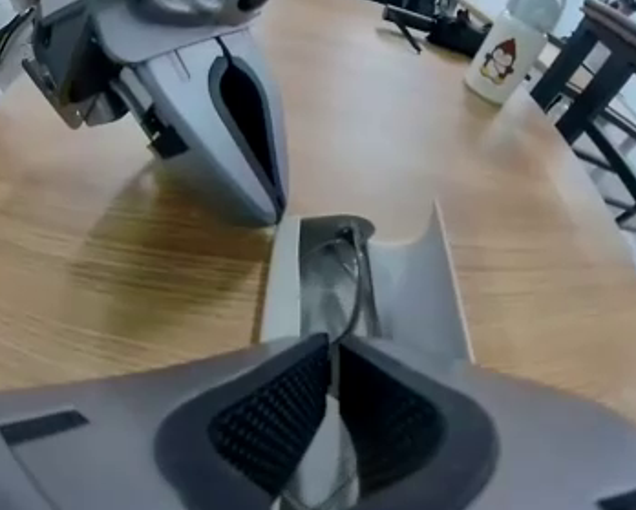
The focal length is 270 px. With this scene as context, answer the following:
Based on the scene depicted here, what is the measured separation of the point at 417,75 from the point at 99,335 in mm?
441

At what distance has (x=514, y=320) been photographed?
0.178m

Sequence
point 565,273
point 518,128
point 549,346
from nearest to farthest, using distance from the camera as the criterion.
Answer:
point 549,346, point 565,273, point 518,128

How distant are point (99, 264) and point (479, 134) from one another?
15.33 inches

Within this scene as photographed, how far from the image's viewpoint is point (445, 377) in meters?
0.075

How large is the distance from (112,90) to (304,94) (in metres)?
0.189

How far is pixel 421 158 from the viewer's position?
236 millimetres

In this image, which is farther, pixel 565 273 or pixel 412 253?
pixel 565 273

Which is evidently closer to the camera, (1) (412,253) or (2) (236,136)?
(2) (236,136)

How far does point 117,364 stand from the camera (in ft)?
0.412

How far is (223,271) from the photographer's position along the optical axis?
159mm

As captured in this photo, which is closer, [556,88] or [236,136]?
[236,136]

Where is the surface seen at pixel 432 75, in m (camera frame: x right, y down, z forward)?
(0.173, -0.265, 0.333)

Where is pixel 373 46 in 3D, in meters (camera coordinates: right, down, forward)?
(0.084, -0.320, 0.341)

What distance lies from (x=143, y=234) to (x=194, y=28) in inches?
4.78

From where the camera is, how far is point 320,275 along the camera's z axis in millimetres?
165

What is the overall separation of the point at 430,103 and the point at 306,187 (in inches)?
8.81

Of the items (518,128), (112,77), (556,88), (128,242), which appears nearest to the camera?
(112,77)

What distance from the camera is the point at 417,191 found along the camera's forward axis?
21.6 centimetres

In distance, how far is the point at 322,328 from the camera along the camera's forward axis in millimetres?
161

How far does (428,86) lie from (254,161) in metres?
0.313

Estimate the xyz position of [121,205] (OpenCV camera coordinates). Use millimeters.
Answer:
(-131, -28, 161)

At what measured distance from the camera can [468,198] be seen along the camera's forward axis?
0.225m
